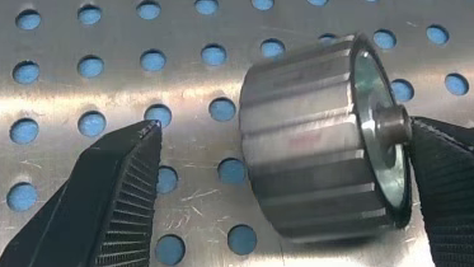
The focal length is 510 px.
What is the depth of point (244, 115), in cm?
10.7
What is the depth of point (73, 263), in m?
0.062
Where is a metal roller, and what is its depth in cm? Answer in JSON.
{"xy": [324, 126], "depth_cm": 9.7}
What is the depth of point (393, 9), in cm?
16.2
